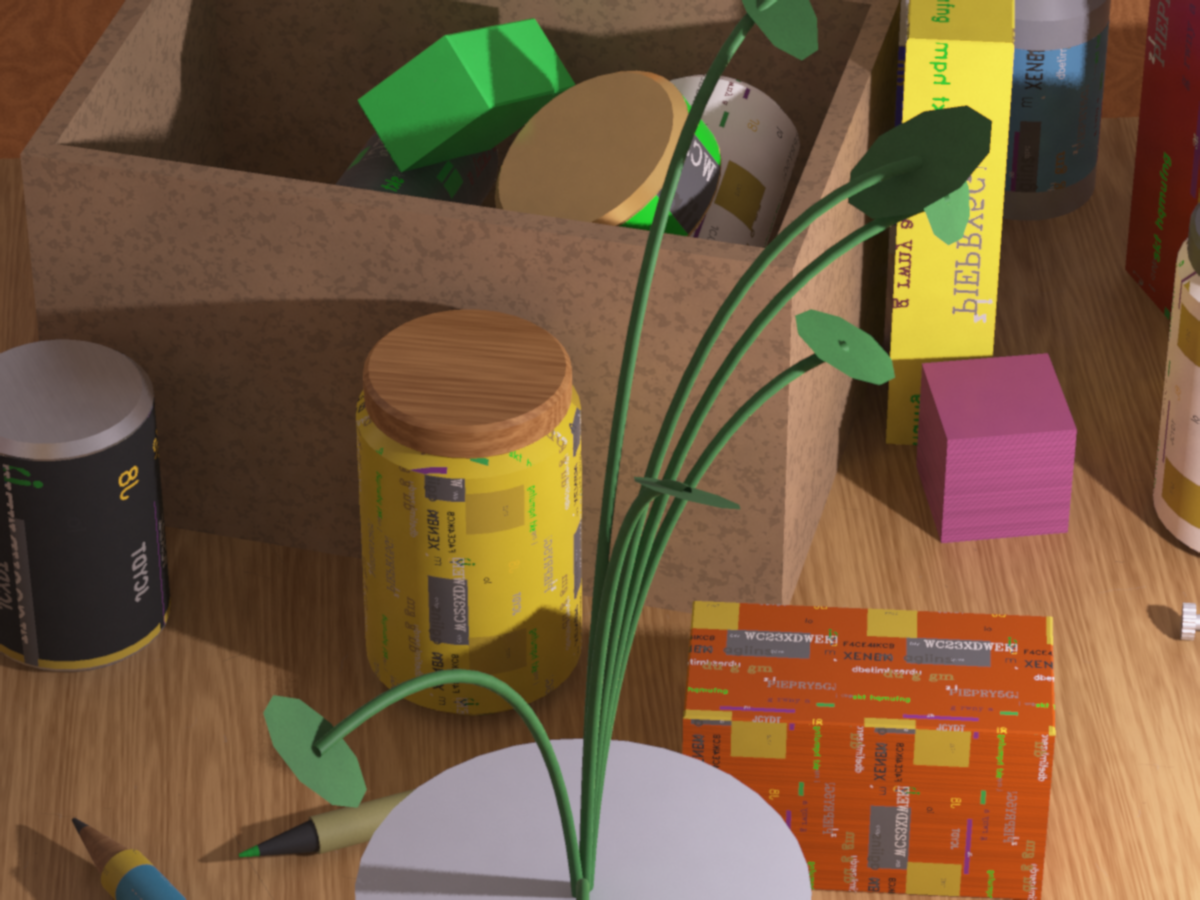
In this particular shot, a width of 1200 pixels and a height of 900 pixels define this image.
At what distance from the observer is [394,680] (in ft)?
5.135

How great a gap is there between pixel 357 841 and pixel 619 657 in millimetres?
282

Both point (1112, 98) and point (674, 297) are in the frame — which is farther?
point (1112, 98)

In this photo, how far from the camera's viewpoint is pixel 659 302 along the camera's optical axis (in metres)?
1.531

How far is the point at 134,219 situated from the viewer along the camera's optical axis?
1.571 meters

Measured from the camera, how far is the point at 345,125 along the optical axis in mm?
1757

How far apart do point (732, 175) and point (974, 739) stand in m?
0.276

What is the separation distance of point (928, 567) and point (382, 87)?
28.8cm

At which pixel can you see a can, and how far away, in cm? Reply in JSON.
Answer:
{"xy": [79, 508], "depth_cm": 153.6}

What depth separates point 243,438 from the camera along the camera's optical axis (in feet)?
5.321

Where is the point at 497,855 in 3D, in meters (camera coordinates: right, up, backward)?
(-0.033, -0.129, -1.315)

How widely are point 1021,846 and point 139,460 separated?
358 mm

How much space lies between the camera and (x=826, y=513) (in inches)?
65.61

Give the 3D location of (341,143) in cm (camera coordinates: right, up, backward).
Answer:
(-11.0, 13.1, -176.3)

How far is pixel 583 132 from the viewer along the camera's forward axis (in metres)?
1.585

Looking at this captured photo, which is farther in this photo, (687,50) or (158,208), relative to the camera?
(687,50)

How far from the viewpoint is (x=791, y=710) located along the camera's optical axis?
4.748 feet

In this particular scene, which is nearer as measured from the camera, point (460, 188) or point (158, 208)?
point (158, 208)
